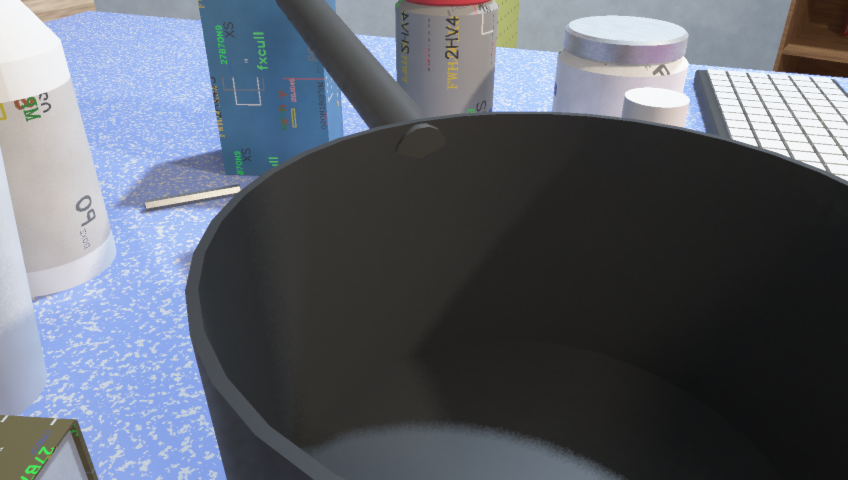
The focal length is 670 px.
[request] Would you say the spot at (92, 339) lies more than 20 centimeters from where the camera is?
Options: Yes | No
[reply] Yes
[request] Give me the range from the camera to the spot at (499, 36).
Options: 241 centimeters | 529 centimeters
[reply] 241 centimeters
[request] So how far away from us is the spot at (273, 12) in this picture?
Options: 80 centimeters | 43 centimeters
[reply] 43 centimeters
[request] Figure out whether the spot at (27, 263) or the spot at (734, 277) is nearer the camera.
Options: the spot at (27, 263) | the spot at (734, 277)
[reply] the spot at (734, 277)
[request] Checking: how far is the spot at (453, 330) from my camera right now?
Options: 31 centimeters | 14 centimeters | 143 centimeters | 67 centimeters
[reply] 31 centimeters
